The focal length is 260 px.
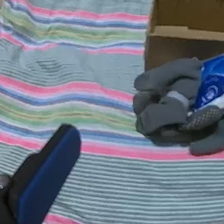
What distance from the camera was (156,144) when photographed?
0.282m

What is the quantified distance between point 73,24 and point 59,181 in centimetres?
37.7

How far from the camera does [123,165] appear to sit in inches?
10.73

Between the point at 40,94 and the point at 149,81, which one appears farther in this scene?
the point at 40,94

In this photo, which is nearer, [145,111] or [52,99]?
[145,111]

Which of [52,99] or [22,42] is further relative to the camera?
[22,42]

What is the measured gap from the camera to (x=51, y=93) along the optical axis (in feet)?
1.163

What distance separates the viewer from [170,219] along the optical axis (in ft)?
0.808

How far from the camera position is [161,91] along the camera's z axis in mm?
268

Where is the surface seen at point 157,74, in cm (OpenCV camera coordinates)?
(4.9, -4.1, 27.2)

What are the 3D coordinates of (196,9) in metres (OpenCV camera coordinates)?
(0.131, -0.162, 0.366)

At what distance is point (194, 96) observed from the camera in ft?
0.863

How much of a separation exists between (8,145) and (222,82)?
0.895ft

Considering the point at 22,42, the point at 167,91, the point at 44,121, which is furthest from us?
the point at 22,42

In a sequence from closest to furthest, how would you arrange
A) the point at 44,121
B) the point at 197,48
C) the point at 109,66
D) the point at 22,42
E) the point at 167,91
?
the point at 167,91, the point at 197,48, the point at 44,121, the point at 109,66, the point at 22,42

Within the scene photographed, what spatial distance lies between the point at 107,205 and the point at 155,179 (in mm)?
58

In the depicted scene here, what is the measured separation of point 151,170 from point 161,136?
0.143 ft

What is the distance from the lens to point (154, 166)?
0.885ft

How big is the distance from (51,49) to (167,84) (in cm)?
21.4

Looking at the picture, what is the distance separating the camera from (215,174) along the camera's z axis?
256 millimetres

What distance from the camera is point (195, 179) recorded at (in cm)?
25.7

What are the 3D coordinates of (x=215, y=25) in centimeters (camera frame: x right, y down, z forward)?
(16.8, -14.1, 37.5)

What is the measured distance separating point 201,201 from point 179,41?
185 millimetres
